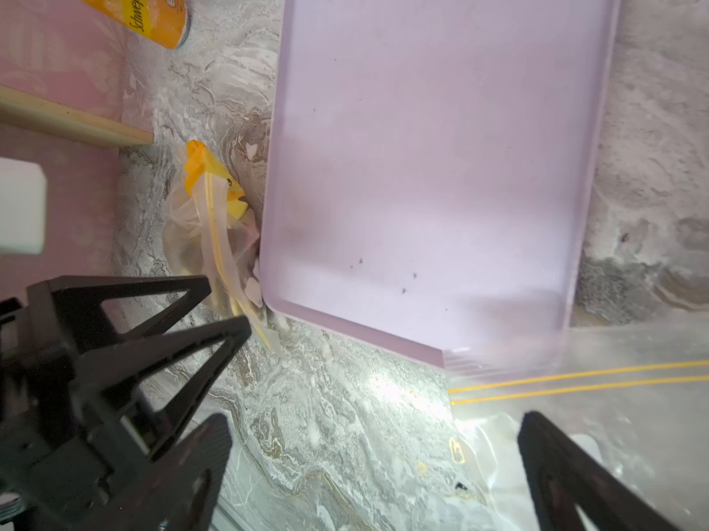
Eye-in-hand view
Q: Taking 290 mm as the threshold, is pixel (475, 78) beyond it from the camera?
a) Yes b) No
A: b
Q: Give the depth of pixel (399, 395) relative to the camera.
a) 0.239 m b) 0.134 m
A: a
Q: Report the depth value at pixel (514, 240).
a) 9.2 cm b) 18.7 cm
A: b
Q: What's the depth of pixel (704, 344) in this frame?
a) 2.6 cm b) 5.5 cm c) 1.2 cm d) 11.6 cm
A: d
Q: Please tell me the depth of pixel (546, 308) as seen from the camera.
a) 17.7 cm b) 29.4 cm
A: a
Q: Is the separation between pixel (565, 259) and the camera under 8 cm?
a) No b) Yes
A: a
